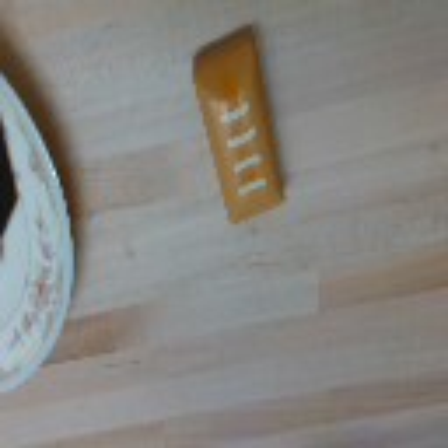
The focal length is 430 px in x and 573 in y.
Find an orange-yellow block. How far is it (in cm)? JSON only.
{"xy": [239, 124], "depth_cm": 30.1}
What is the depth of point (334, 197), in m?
0.342
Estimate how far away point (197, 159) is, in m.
0.330
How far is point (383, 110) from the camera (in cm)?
31.9
